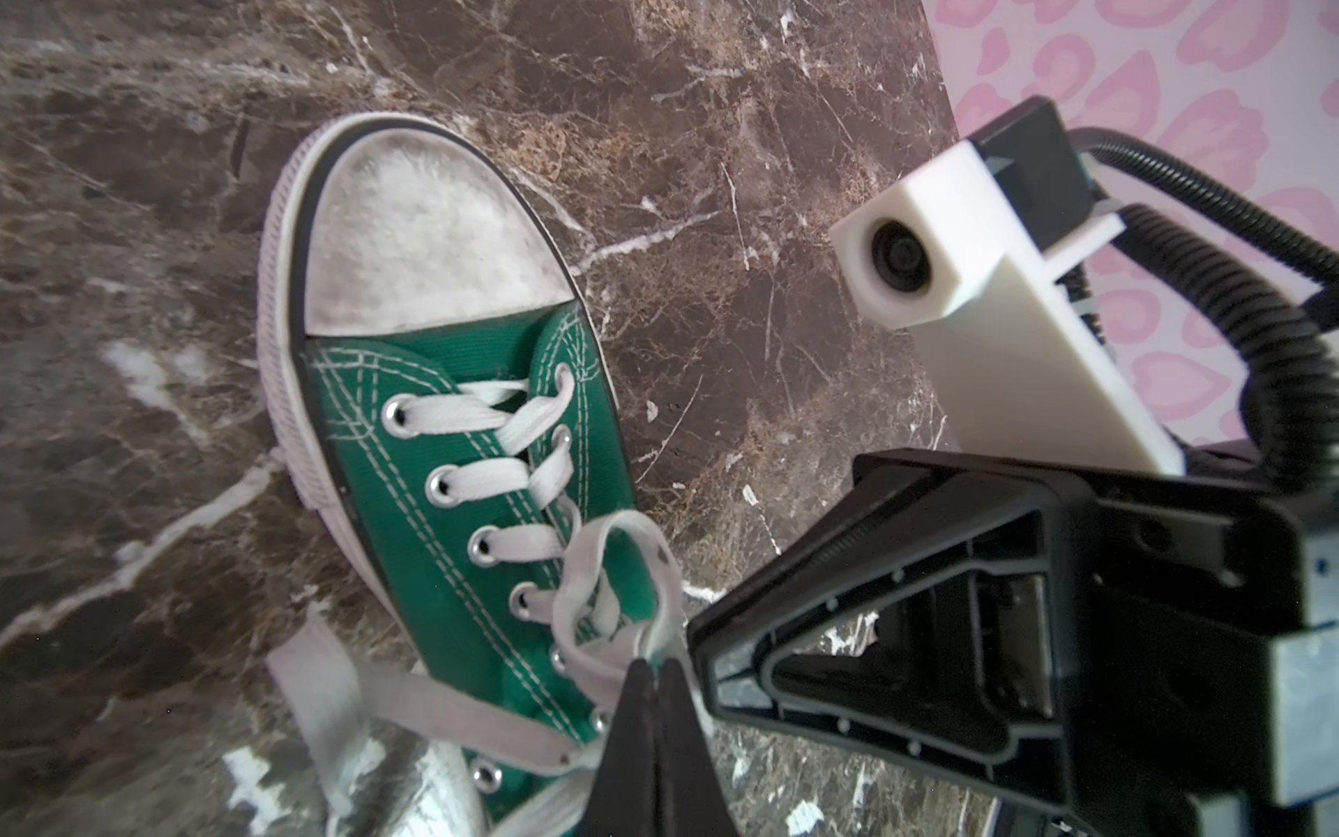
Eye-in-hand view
Picture a shutter sliding up over the image from the bottom. Which gets covered first: the scuffed white toe cap @ (429,251) or the sneaker @ (439,396)?

The sneaker

To keep a napkin apart from the sneaker @ (439,396), which side of the photo, right or left, should it be placed on?

Right

Of the right or left border of the picture, which does the sneaker @ (439,396) sit away from?

Right

